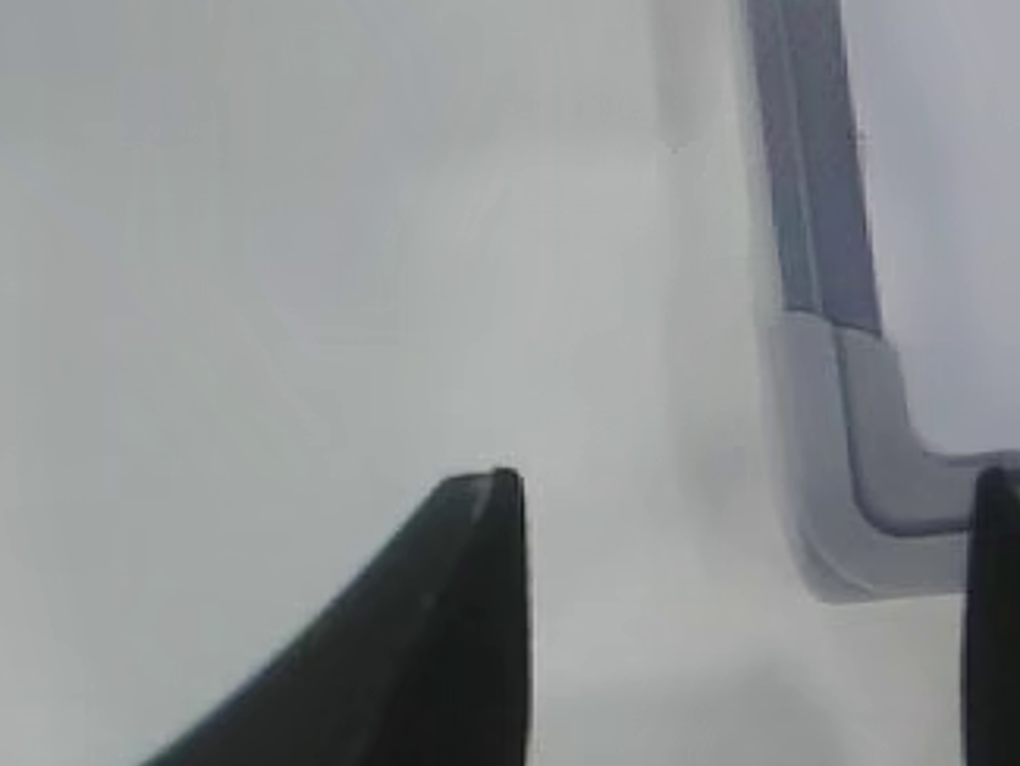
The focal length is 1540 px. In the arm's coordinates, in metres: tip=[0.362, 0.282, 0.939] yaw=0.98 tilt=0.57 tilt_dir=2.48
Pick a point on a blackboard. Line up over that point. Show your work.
Blackboard: at (833, 450)
Where the gripper would land: (703, 555)
Offset right in the picture ≈ 0.022 m
Offset up in the picture ≈ 0.017 m
Picture right, in the arm's axes = (cos(yaw), sin(yaw)) = (cos(0.98), sin(0.98)) = (0.557, 0.830)
Picture up, in the arm's axes = (-sin(yaw), cos(yaw)) = (-0.830, 0.557)
Move = offset right × picture right + offset up × picture up = 0.022 × (0.557, 0.830) + 0.017 × (-0.830, 0.557) = (-0.002, 0.028) m
Goal = tip + move = (0.362, 0.282) + (-0.002, 0.028) = (0.360, 0.310) m
Distance to move = √((-0.002)² + 0.028²) = 0.028 m
Already lined up (within 0.02 m)? 0.028 ≥ 0.02, so no
